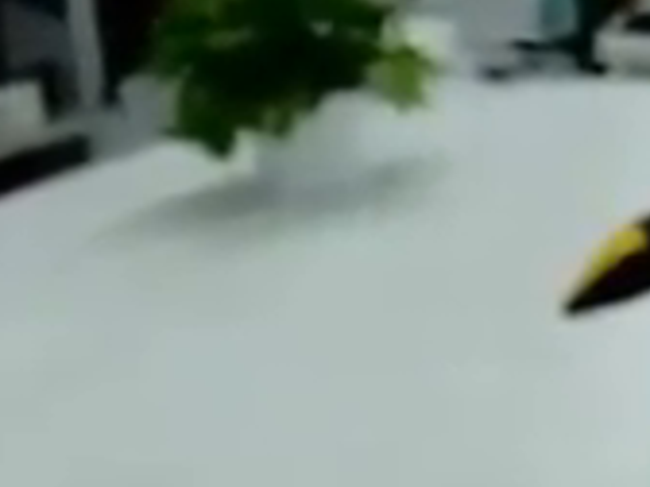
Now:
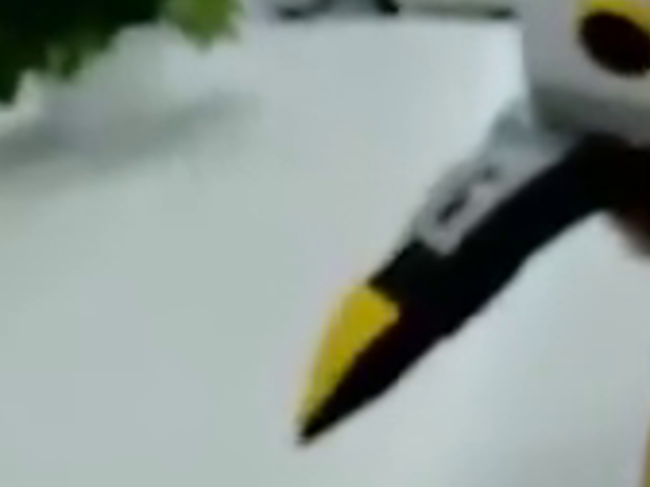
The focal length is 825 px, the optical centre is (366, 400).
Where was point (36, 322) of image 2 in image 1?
[242, 345]
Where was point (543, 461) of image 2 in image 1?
[643, 473]
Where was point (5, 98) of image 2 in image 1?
[222, 152]
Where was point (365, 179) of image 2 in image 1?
[541, 235]
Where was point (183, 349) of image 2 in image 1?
[362, 372]
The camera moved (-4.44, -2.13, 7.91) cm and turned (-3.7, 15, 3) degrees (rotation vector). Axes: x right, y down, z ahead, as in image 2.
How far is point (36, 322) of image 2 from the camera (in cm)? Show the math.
Match in image 1: (242, 345)
Lens distortion: too large to triangulate
Depth ≈ 47.4 cm
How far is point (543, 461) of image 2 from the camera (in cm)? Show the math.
Match in image 1: (643, 473)
Lens distortion: too large to triangulate
Depth ≈ 35.7 cm
